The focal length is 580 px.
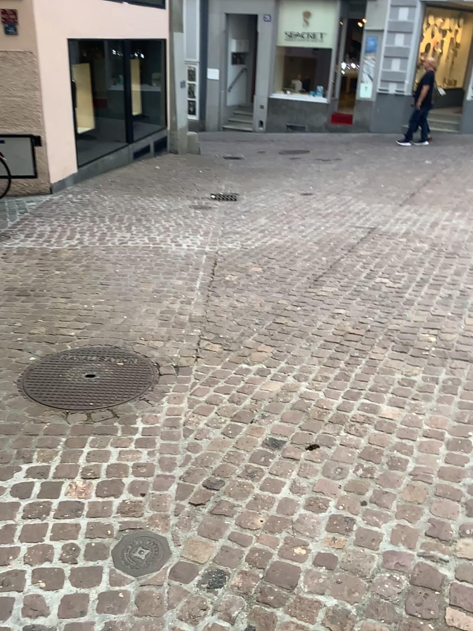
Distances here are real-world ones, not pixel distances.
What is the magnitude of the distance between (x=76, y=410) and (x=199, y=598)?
4.21ft

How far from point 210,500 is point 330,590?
592mm

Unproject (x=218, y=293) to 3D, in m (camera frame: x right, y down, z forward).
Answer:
(-0.14, -0.17, 4.41)

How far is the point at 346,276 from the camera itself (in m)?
4.67

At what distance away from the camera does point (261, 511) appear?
2.15 metres

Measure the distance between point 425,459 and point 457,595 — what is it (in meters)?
0.70

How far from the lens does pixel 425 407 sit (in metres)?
2.76

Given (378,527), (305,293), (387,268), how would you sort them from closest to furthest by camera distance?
(378,527) → (305,293) → (387,268)

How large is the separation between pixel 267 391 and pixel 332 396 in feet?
1.10

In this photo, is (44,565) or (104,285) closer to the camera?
(44,565)

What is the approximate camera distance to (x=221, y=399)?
294cm

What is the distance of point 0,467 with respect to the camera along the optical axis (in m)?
2.35

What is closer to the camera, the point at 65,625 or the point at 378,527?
the point at 65,625

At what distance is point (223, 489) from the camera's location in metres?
2.27

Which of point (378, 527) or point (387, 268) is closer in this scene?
point (378, 527)

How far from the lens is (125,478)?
234 centimetres

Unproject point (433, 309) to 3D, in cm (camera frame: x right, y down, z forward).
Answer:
(134, -4, 395)

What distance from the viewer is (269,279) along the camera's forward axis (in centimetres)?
467

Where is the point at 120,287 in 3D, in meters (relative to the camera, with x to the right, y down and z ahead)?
(-0.90, -0.21, 4.48)

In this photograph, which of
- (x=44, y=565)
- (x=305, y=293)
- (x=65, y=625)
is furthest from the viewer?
(x=305, y=293)

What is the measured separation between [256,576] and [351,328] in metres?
2.10

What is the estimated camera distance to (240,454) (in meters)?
2.50

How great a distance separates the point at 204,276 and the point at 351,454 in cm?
258
